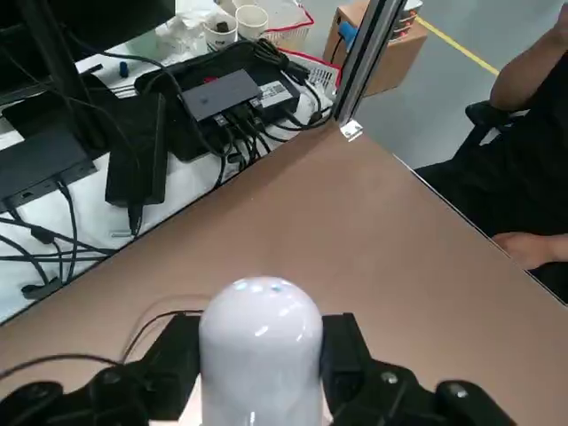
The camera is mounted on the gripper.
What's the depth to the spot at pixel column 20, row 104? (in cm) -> Around 61.5 cm
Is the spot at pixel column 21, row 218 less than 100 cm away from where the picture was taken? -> Yes
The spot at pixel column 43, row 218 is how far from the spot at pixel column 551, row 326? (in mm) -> Around 839 mm
